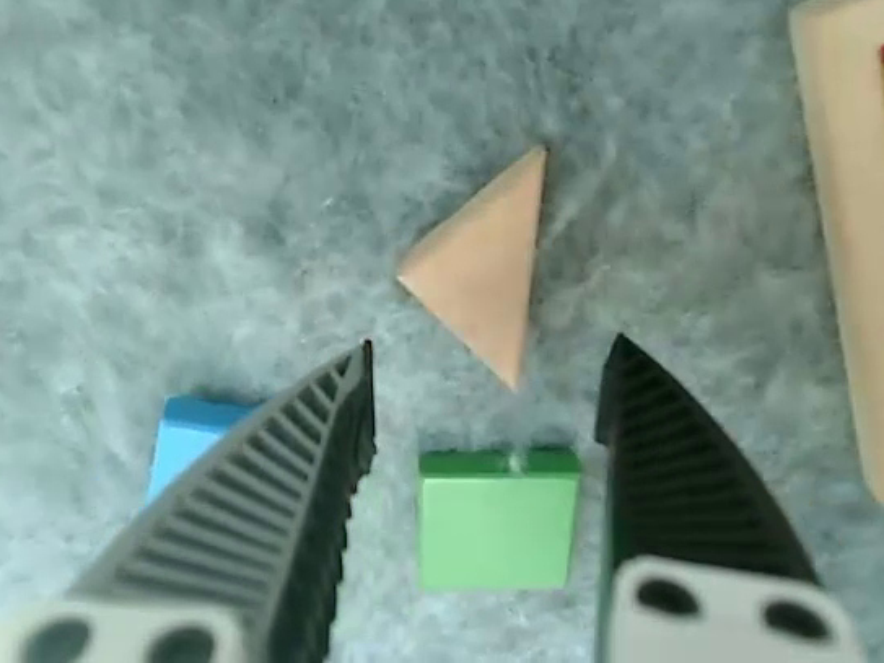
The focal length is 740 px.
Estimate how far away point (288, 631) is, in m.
0.078
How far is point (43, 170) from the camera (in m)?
0.127
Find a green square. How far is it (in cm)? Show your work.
Location: (500, 515)
Endpoints: (417, 519), (575, 519)
Size in the image = 575 - 417 = 158 px
True size ≈ 3.4 cm
Distance = focal length × true size / size in the image = 740 × 3.4 / 158 = 15.9 cm
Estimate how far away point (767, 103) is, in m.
0.126
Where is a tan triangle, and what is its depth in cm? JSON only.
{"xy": [482, 272], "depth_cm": 13.0}
